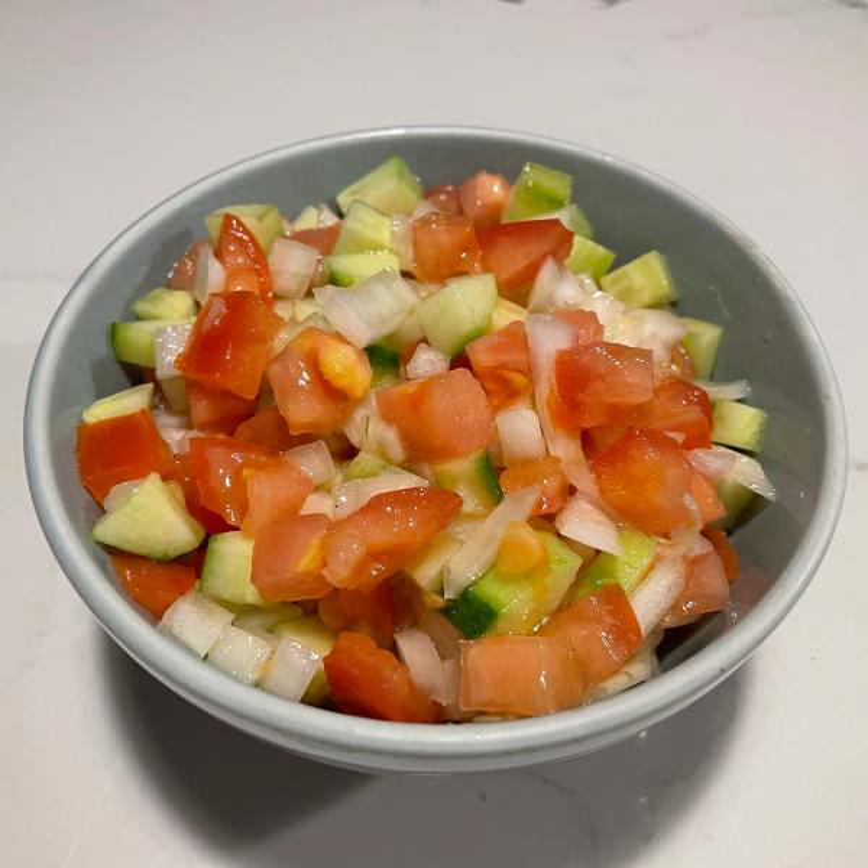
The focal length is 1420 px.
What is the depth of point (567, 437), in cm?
26.5
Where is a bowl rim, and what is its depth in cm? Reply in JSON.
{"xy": [388, 732], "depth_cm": 21.9}
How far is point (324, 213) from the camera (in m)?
0.323
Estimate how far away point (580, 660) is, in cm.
24.0
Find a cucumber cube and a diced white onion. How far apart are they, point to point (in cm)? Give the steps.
Cucumber cube: at (149, 521), depth ≈ 25.5 cm
Diced white onion: at (486, 541), depth ≈ 24.7 cm
Difference across the image ≈ 6.0 cm
Depth difference = 25.5 - 24.7 = 0.8 cm
Straight-line distance = √(difference across the image² + depth difference²) = √(6.0² + 0.8²) = 6.1 cm
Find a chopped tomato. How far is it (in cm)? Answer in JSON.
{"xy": [386, 534], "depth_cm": 24.2}
